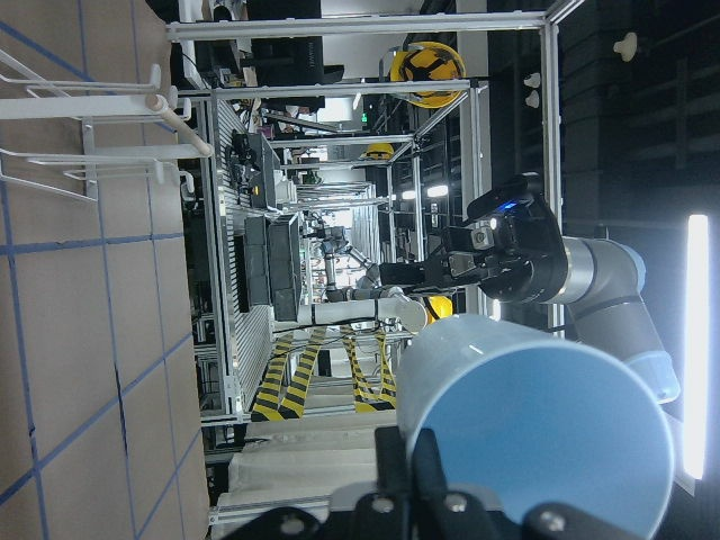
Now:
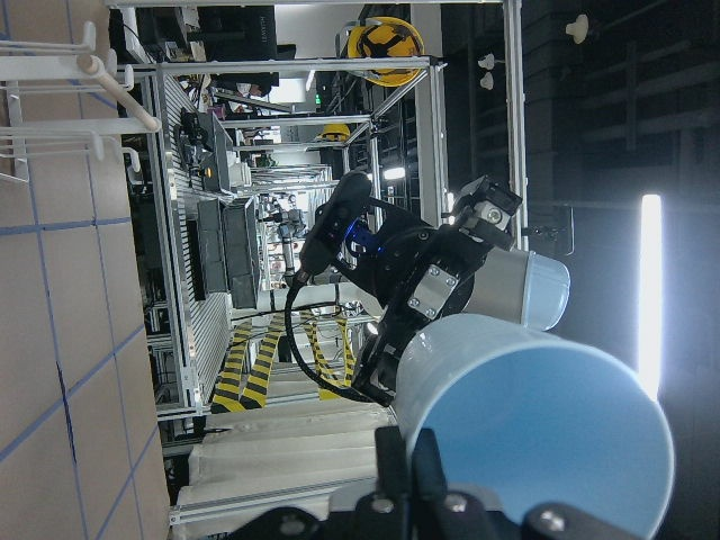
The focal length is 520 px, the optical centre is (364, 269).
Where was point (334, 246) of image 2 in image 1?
moved
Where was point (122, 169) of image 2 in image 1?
[177, 189]
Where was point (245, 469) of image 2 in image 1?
[283, 478]
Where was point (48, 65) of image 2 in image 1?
[120, 103]
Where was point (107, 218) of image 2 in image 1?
[162, 233]
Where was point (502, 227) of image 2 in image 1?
moved
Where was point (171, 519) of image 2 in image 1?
[210, 519]
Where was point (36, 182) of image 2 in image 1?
[103, 201]
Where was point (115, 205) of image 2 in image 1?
[170, 221]
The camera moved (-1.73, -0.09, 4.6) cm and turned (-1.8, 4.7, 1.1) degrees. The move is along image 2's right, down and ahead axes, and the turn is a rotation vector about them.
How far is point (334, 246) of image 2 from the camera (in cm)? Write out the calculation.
Match in image 1: it moved, so can't triangulate
Depth by eye ≈ 38.2 cm
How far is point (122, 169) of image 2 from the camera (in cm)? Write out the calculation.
Match in image 1: (177, 189)
Lens distortion: small
Corrected for the turn = (177, 189) rotated by (1.8, -4.7, -1.1) degrees = (124, 173)
Shift in y = 173 − 169 = 4 px, too small to triangulate
Depth by eye ≈ 114.1 cm
